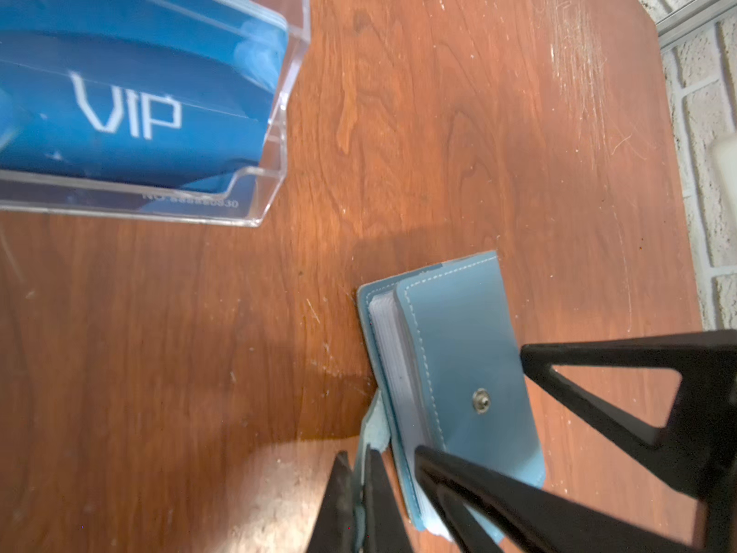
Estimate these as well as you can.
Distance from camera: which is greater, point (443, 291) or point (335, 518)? Point (443, 291).
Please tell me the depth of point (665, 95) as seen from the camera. 481 mm.
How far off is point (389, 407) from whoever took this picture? 131 mm.
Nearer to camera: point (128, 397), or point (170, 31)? Point (170, 31).
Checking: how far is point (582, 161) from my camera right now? 294 mm.
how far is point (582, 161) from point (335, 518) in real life 338 mm.
